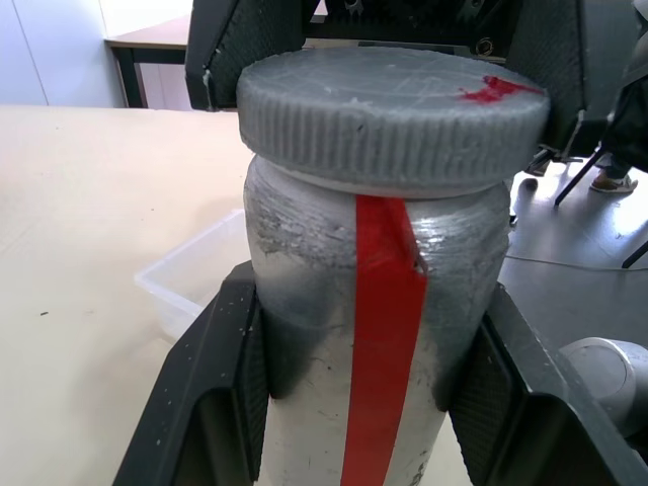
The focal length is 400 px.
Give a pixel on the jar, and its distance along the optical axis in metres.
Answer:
(376, 333), 0.062 metres

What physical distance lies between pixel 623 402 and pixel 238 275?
14.62 inches

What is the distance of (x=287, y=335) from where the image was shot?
0.069 meters

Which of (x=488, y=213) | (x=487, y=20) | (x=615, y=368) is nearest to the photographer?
(x=488, y=213)

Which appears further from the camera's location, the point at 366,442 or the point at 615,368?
the point at 615,368

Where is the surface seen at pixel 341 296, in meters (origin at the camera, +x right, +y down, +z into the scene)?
(0.003, 0.008, 0.060)

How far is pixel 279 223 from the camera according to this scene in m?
0.061

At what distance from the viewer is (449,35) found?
11.1cm

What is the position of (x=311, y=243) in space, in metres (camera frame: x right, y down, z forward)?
(-0.002, 0.000, 0.059)

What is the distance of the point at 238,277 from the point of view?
7.9 cm

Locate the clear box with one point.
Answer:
(193, 277)

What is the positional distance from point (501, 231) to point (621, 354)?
35.6 centimetres

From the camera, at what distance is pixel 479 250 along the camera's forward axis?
0.060 meters

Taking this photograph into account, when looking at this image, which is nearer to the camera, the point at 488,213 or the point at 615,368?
the point at 488,213

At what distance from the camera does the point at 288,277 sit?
0.206ft

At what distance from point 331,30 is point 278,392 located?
0.318ft

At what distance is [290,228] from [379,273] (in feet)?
0.049

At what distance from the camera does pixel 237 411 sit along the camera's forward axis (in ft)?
0.199

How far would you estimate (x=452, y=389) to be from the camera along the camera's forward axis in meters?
0.076
